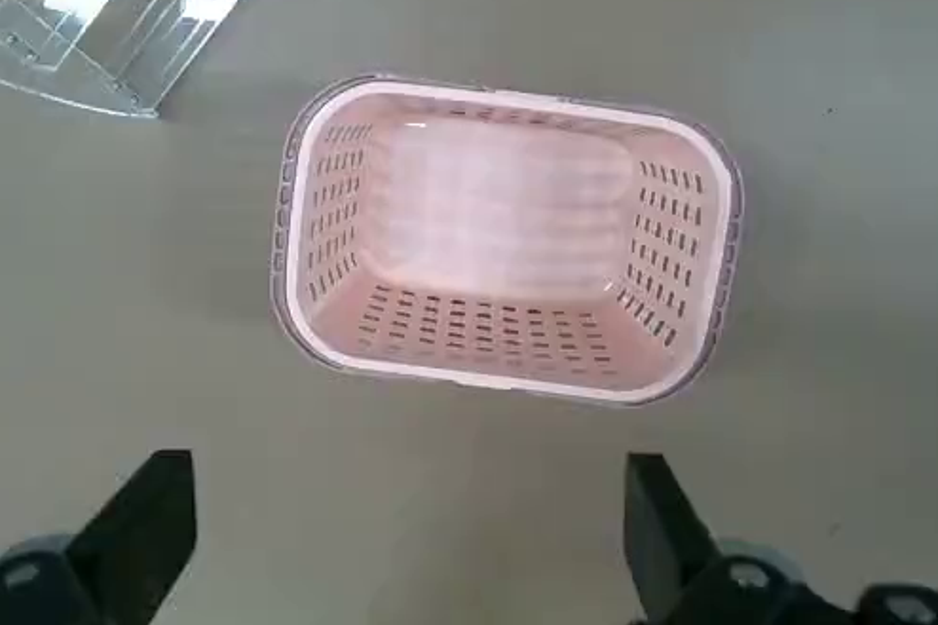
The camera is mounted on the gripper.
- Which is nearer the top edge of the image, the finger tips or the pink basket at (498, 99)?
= The pink basket at (498, 99)
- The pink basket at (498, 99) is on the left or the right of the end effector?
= right
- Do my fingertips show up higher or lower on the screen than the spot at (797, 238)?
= Lower
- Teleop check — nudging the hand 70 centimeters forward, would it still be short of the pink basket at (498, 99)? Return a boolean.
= False
